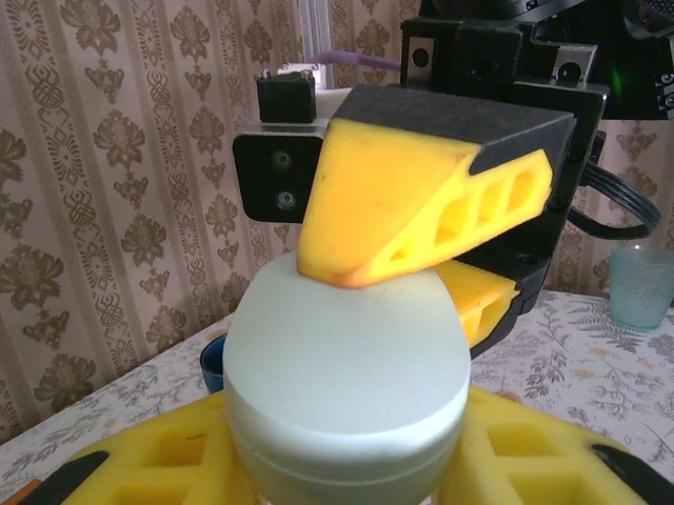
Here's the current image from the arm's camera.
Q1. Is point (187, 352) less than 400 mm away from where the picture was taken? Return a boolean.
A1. false

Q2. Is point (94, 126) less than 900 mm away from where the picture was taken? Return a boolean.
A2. true

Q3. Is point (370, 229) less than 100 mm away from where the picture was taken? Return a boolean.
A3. true

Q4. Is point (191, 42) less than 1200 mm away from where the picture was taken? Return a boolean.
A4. true

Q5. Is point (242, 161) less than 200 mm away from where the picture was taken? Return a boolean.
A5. true

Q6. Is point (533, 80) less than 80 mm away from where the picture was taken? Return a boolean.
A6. false

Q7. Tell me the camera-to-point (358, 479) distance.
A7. 53 mm

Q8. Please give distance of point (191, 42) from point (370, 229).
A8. 637 mm

